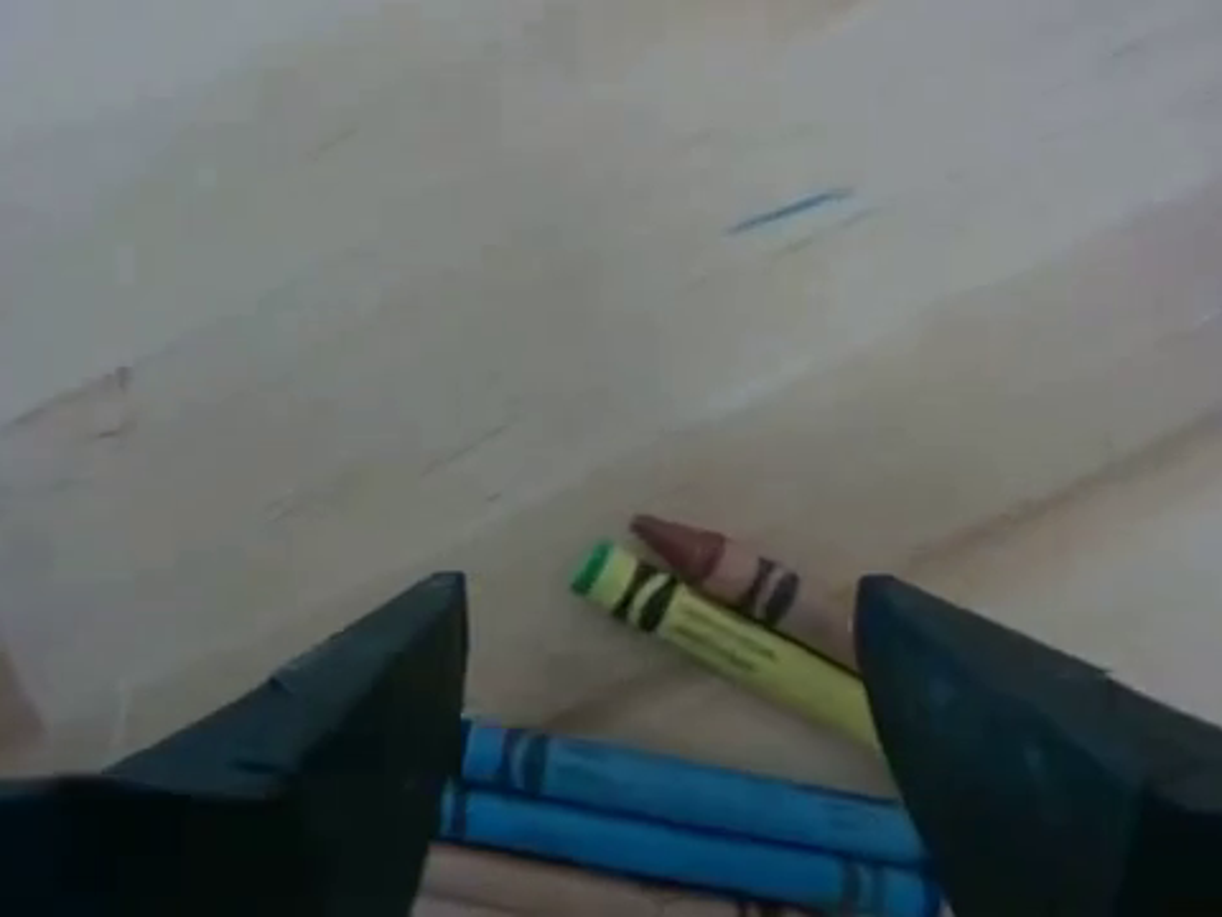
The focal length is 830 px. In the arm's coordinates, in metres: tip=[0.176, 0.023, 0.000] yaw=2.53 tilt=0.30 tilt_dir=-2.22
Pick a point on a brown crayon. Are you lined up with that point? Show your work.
Brown crayon: pixel (472, 877)
Where the gripper would land: (661, 599)
Offset right in the image ≈ -0.028 m
Offset up in the image ≈ -0.043 m
Image right, in the arm's axes = (cos(yaw), sin(yaw)) = (cos(2.53), sin(2.53)) = (-0.819, 0.574)
Image up, in the arm's axes = (-sin(yaw), cos(yaw)) = (-0.574, -0.819)
Move = offset right × image right + offset up × image up = -0.028 × (-0.819, 0.574) + (-0.043) × (-0.574, -0.819) = (0.048, 0.019) m
New position = tip + move = (0.176, 0.023) + (0.048, 0.019) = (0.224, 0.042) m
Length of the move = √(0.048² + 0.019²) = 0.052 m
Lined up (within 0.02 m)? 0.052 ≥ 0.02, so no
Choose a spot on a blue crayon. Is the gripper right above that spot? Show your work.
Blue crayon: pixel (579, 773)
Where the gripper would land: (661, 599)
Offset right in the image ≈ -0.012 m
Offset up in the image ≈ -0.024 m
Image right, in the arm's axes = (cos(yaw), sin(yaw)) = (cos(2.53), sin(2.53)) = (-0.819, 0.574)
Image up, in the arm's axes = (-sin(yaw), cos(yaw)) = (-0.574, -0.819)
Move = offset right × image right + offset up × image up = -0.012 × (-0.819, 0.574) + (-0.024) × (-0.574, -0.819) = (0.024, 0.013) m
New position = tip + move = (0.176, 0.023) + (0.024, 0.013) = (0.200, 0.036) m
Length of the move = √(0.024² + 0.013²) = 0.027 m
Lined up (within 0.02 m)? 0.027 ≥ 0.02, so no
